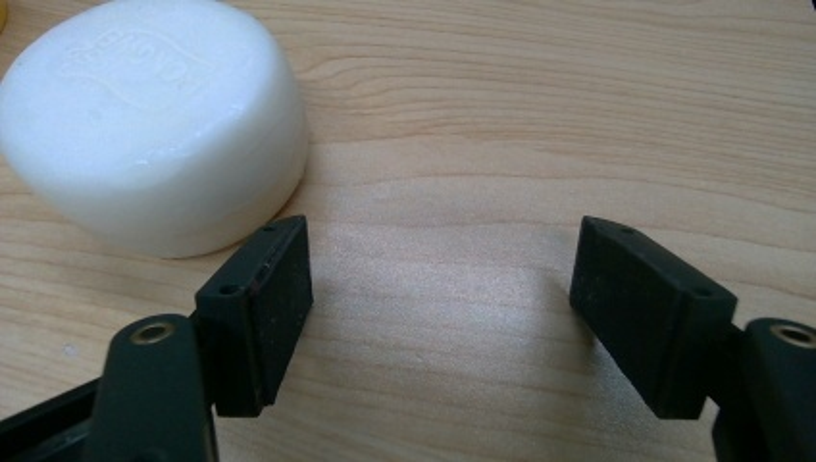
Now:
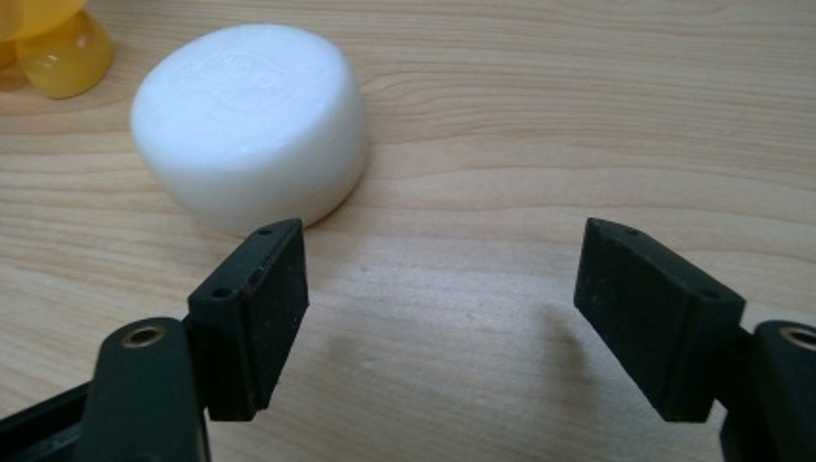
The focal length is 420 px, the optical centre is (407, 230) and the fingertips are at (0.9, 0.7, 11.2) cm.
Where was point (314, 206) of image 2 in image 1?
[239, 224]
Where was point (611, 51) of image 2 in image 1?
[586, 41]
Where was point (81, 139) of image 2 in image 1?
out of view
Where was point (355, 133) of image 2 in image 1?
[289, 133]
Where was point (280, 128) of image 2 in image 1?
[187, 133]
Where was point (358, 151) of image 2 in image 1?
[295, 153]
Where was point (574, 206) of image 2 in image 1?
[541, 224]
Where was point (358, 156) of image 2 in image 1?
[296, 160]
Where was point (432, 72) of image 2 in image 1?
[388, 57]
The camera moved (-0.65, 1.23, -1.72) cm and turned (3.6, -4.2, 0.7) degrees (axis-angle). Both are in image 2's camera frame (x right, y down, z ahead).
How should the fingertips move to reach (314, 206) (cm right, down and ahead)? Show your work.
Match in image 1: (239, 224)
Lens distortion: small
Without the rotation = (239, 224) rotated by (-3.6, 4.2, -0.7) degrees = (274, 252)
Parallax in y = 252 - 206 = 46 px
Pixels from centre = 252 - 230 = 22 px
Depth = (focal length * move down - pixels from centre * move ahead) / parallax = (420 * 1.23 - 22 * (-1.72)) / 46 = (516.6 - (-37.84)) / 46 = 554.44 / 46 = 12.1 cm
Right of the camera = (x - centre x) * depth / focal length = (314 - 407) * 12.1 / 420 = -2.7 cm
Down from the camera = (y - centre y) * depth / focal length = (206 - 230) * 12.1 / 420 = -0.7 cm
From the fingertips = (right, down, depth) - fingertips = (-2.7, -0.7, 12.1) - (0.9, 0.7, 11.2) = (-3.6, -1.4, 0.9) cm
Is that point where the fingertips would close? maybe
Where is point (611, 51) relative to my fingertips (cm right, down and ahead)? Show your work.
Match in image 1: (586, 41)
Lens distortion: small
Without the rotation = (586, 41) rotated by (-3.6, 4.2, -0.7) degrees = (616, 64)
Parallax in y = 64 - 51 = 13 px
Pixels from centre = 64 - 230 = -166 px
Depth = (focal length * move down - pixels from centre * move ahead) / parallax = (420 * 1.23 - (-166) * (-1.72)) / 13 = (516.6 - 285.52) / 13 = 231.08 / 13 = 17.8 cm
Right of the camera = (x - centre x) * depth / focal length = (611 - 407) * 17.8 / 420 = 8.6 cm
Down from the camera = (y - centre y) * depth / focal length = (51 - 230) * 17.8 / 420 = -7.6 cm
From the fingertips = (right, down, depth) - fingertips = (8.6, -7.6, 17.8) - (0.9, 0.7, 11.2) = (7.7, -8.3, 6.6) cm
Is that point where the fingertips would close? no
